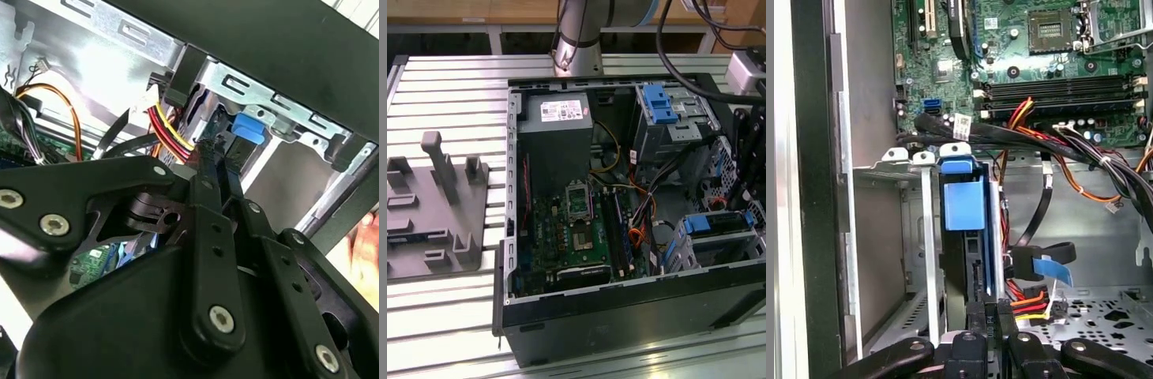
Is the cage walls near (926, 252) more in the foreground than pixel (1126, 209)? Answer: yes
Is pixel (1091, 237) more in the foreground than the blue carrier near (960, 201)? Answer: no
Is pixel (1069, 92) more in the foreground than pixel (790, 209)? Answer: yes
